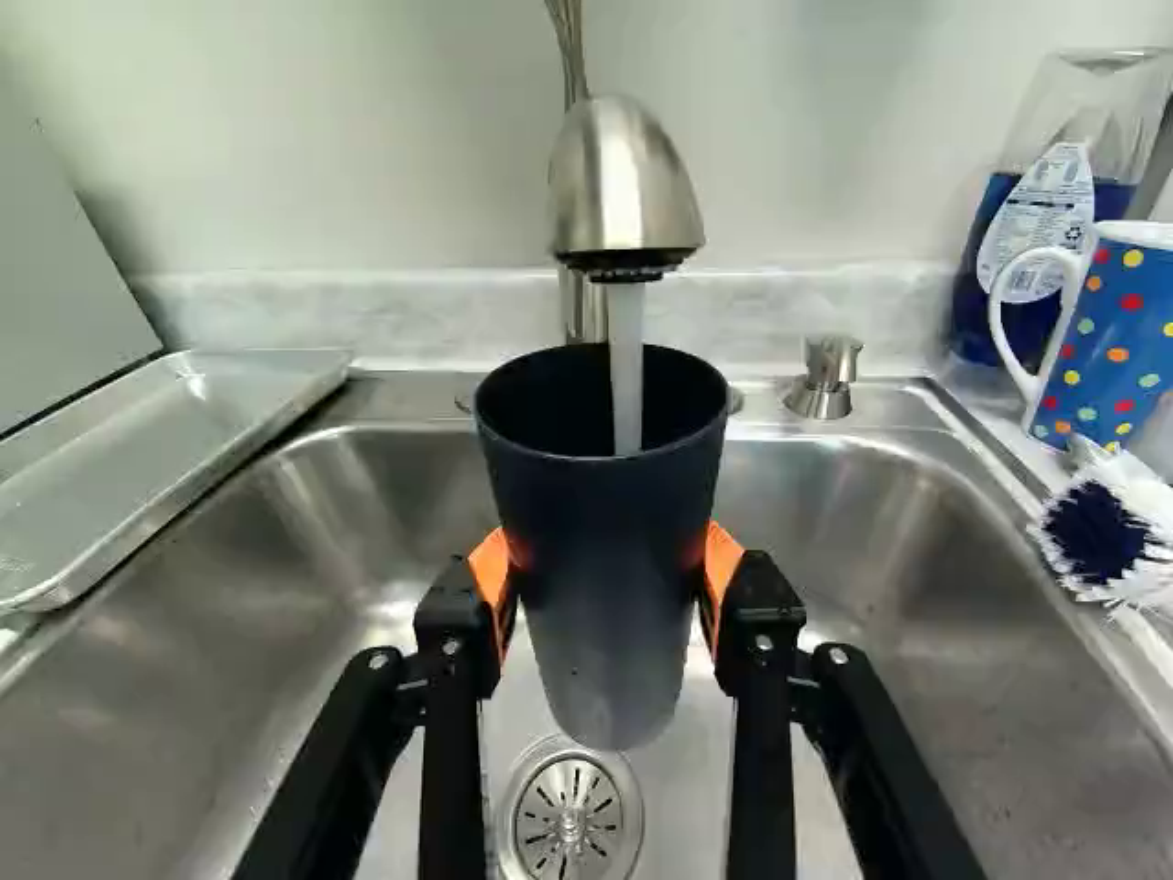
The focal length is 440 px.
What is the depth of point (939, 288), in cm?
39.5
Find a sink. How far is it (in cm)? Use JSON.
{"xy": [836, 514], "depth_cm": 36.4}
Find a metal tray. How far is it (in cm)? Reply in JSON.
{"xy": [184, 448], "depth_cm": 37.2}
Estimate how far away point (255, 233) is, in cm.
45.5
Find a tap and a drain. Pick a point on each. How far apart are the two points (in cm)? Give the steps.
Tap: pixel (624, 178), depth ≈ 13.0 cm
Drain: pixel (574, 818), depth ≈ 34.7 cm
Gap across the image ≈ 36.8 cm
Depth gap = 34.7 − 13.0 = 21.7 cm
Straight-line distance = √(gap across the image² + depth gap²) = √(36.8² + 21.7²) = 42.7 cm
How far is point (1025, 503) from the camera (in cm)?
27.7
